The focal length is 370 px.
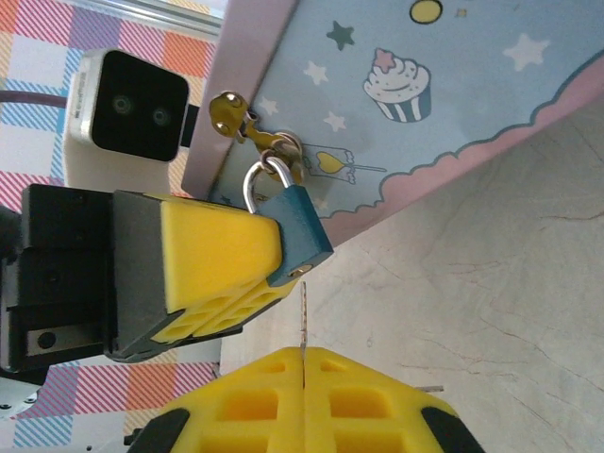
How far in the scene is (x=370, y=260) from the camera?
25.9cm

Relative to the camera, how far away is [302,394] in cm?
6.8

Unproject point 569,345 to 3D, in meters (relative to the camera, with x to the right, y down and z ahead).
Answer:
(0.098, 0.043, 0.132)

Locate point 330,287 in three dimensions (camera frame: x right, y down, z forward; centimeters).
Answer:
(2.8, 5.0, 31.0)

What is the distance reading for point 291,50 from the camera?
0.094m

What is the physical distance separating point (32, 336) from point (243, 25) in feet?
0.420

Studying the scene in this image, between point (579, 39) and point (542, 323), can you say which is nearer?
point (579, 39)

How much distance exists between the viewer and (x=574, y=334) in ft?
0.430

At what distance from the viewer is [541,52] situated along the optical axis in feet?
0.233

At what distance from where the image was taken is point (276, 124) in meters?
0.118

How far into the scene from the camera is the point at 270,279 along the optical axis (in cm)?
11.6

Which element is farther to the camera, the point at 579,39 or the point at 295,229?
the point at 295,229

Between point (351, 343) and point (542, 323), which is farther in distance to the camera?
point (351, 343)

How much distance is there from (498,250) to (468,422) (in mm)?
80

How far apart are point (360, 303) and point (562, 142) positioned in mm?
162

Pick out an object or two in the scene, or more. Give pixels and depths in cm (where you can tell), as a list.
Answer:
- key [304, 316]
- gold hasp [247, 127]: 12.5 cm
- blue padlock [291, 231]: 11.2 cm

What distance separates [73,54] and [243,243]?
0.827 m

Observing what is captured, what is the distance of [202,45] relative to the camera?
82.8 centimetres
